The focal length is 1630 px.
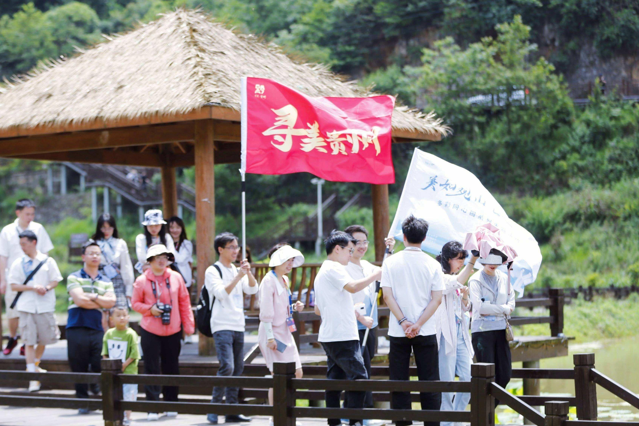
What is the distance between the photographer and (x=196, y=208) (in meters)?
19.4

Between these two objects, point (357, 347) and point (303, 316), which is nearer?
point (357, 347)

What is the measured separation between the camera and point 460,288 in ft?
44.7

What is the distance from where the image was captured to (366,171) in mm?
16283

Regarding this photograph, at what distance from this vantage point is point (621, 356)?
125 ft

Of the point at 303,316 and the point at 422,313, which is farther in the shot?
the point at 303,316

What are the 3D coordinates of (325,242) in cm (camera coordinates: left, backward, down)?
(-4, -1305, 24)

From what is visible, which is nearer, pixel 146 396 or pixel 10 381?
pixel 146 396

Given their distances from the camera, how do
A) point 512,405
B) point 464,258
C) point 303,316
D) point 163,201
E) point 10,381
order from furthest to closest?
point 163,201 → point 10,381 → point 303,316 → point 464,258 → point 512,405

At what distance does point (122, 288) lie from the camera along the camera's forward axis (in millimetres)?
19098

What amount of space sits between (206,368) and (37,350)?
1.96 m

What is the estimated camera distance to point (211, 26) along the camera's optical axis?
2305cm

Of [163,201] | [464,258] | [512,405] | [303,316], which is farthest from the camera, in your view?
[163,201]

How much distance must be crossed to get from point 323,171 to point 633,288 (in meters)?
39.0

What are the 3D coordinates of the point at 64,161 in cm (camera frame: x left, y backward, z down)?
(419, -2673, -84)

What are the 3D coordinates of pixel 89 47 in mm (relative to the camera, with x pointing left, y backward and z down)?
(3586, -25348, -2585)

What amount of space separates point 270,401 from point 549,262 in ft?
173

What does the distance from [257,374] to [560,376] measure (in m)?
4.13

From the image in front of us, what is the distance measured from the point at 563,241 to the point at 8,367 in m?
50.2

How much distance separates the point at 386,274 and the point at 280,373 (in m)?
1.13

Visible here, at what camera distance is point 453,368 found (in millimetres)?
13650

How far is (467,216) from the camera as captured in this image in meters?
14.3

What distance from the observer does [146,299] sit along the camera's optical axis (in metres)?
15.4
